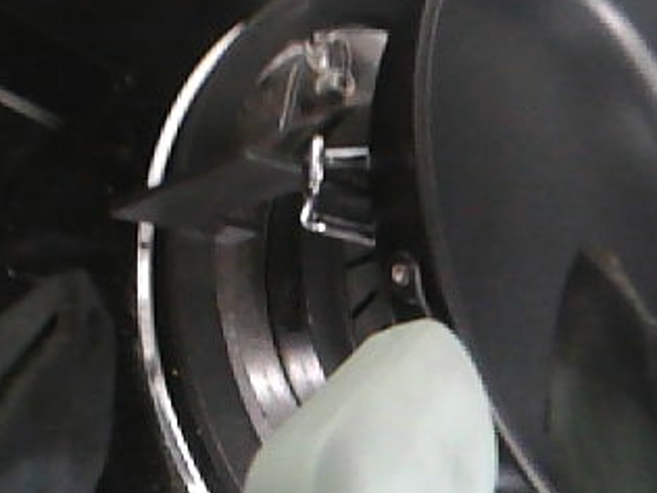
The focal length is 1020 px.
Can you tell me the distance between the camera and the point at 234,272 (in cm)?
24.5

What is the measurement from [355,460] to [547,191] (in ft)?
0.51

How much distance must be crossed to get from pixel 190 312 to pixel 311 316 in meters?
0.03

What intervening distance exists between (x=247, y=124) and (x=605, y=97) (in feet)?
0.34

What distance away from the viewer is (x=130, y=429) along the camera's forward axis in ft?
0.77

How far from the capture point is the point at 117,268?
238 mm

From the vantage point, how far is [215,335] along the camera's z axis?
23.8 centimetres

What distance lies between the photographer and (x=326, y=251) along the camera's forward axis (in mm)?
241

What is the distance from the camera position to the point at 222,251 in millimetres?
242

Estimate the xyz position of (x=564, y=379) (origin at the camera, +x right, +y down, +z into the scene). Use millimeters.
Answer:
(26, 15, 117)

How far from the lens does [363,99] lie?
283mm

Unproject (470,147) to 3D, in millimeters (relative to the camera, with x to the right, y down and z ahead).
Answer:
(34, -24, 243)

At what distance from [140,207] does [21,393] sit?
0.422 ft

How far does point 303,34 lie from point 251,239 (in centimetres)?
6.2

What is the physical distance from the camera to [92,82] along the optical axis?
240 millimetres

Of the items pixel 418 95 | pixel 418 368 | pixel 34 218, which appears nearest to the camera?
pixel 418 368

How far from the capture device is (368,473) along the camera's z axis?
0.13m

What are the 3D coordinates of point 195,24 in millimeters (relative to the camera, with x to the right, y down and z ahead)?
(-35, -58, 262)

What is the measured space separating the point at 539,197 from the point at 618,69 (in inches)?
2.07

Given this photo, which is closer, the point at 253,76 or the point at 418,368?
the point at 418,368

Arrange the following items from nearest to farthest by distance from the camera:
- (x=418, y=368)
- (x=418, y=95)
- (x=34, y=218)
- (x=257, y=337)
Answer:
(x=418, y=368) < (x=418, y=95) < (x=34, y=218) < (x=257, y=337)

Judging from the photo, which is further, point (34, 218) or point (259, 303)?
point (259, 303)
